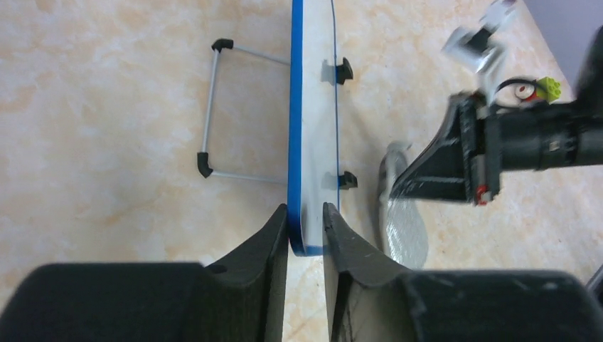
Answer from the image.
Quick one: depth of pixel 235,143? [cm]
33.3 centimetres
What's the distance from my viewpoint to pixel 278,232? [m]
0.102 metres
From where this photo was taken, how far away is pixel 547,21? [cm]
68.1 centimetres
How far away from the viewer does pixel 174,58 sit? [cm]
32.9 centimetres
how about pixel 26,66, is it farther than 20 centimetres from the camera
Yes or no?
Yes
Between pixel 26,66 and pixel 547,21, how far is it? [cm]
92.5 centimetres
